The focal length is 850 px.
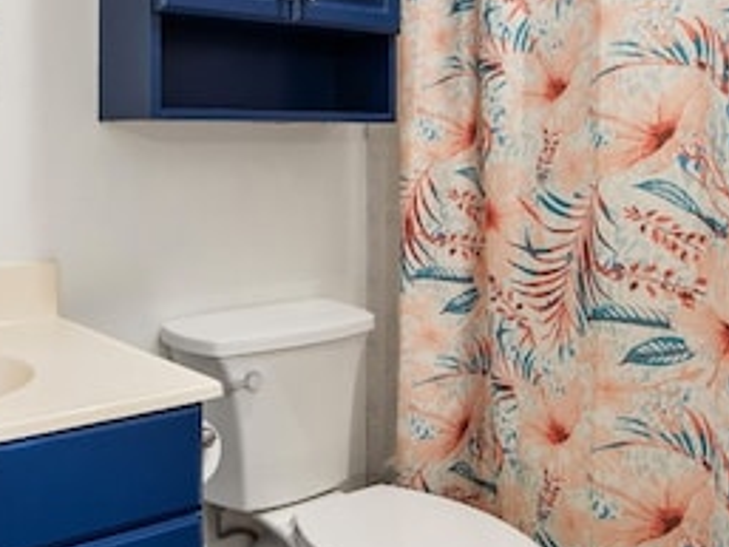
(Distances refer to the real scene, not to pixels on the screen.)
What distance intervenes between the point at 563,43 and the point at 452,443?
84 centimetres

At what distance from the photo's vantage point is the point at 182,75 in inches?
65.0

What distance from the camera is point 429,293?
6.07 ft

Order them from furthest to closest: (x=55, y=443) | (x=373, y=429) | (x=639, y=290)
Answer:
(x=373, y=429)
(x=639, y=290)
(x=55, y=443)

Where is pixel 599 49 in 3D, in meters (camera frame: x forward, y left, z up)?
(1.54, -0.39, 0.39)

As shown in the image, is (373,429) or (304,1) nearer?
(304,1)

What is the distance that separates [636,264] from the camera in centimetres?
156

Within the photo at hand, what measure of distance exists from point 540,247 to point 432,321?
28 cm

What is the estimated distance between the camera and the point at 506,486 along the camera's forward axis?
1.82 m

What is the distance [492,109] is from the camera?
1727 mm

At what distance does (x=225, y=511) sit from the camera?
179cm

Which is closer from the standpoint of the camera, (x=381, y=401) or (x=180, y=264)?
(x=180, y=264)

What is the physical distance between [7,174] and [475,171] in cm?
94

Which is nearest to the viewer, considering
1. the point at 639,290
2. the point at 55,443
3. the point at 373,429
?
the point at 55,443

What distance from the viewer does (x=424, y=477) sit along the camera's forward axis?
1.90m

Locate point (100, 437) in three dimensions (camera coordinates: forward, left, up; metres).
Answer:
(1.06, 0.33, -0.21)

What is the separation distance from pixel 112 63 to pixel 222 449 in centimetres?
76

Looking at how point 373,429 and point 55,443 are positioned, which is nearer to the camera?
point 55,443

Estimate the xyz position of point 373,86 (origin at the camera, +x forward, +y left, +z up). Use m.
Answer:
(1.85, -0.01, 0.41)

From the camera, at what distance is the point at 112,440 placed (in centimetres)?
108

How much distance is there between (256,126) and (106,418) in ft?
2.98

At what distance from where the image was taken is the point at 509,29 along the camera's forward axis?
1682mm

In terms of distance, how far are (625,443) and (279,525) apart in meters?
0.63
